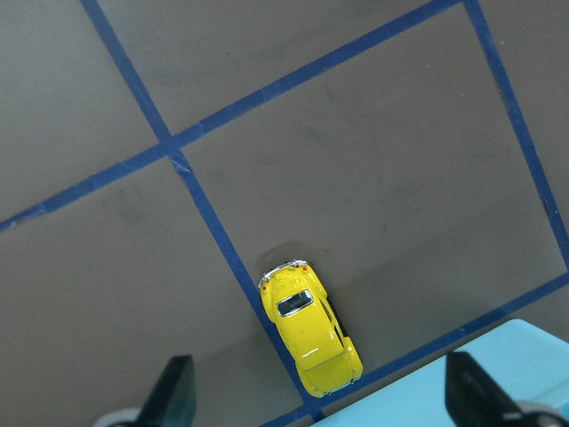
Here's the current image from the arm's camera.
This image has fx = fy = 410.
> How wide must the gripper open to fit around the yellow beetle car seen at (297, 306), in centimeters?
approximately 4.2 centimeters
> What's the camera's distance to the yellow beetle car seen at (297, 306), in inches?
approximately 11.4 inches
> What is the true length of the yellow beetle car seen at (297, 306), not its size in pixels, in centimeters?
approximately 10.3 centimeters
